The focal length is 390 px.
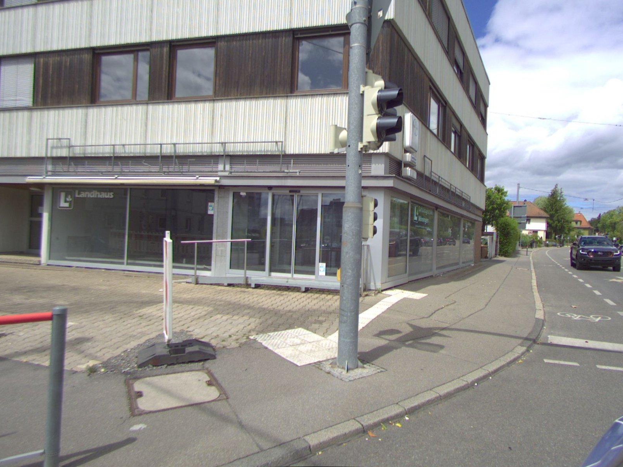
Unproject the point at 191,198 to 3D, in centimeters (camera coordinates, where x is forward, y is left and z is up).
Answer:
(1845, 570, 160)

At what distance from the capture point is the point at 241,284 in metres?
8.93

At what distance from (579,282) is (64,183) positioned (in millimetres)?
16625

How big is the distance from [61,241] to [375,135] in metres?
11.4

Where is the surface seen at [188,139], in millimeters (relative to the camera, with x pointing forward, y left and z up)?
(10155, 3217, 2387)

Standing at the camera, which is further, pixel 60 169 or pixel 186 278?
pixel 60 169

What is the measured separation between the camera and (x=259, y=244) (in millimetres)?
9725

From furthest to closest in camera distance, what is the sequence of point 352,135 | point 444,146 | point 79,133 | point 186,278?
point 444,146
point 79,133
point 186,278
point 352,135

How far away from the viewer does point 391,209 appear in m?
9.27

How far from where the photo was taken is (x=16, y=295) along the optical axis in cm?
693

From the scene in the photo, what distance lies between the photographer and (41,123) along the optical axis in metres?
11.4

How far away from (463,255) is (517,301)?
9418 mm

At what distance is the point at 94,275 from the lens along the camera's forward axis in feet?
31.3

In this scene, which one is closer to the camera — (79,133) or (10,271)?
(10,271)

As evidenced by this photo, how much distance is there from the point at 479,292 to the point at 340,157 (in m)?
4.81

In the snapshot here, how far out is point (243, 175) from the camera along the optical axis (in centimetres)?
949

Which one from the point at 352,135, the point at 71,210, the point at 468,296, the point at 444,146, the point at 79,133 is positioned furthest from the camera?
the point at 444,146

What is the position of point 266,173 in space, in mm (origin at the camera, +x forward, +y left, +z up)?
(9296, 1068, 1385)

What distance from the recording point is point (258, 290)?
830cm

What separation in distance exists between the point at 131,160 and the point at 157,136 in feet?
3.37

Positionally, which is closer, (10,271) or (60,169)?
(10,271)

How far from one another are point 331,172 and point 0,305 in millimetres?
6672

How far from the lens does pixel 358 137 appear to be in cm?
416
